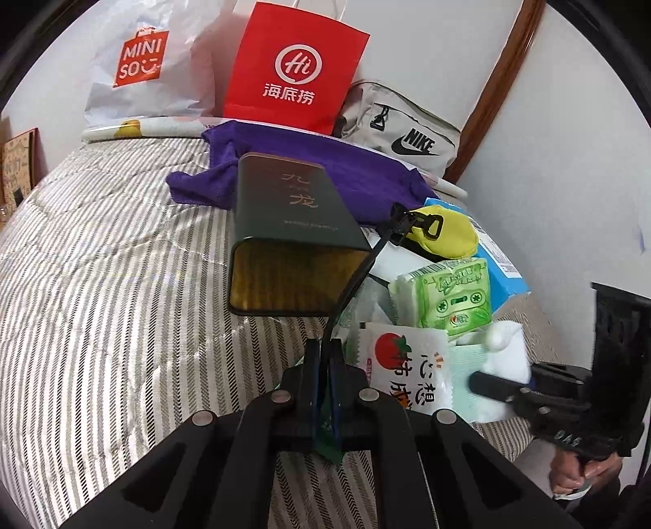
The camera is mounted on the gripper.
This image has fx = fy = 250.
### Tell me how much more distant the spot at (484,432) is than the spot at (172,398).
4.3cm

### From the viewpoint of this shot, is the spot at (351,122) under 36cm away?
no

### The spot at (175,405) is how far from the spot at (351,122)?
55.7cm

### Is it the spot at (269,286) or the spot at (175,405) that's closer to the camera?
the spot at (175,405)

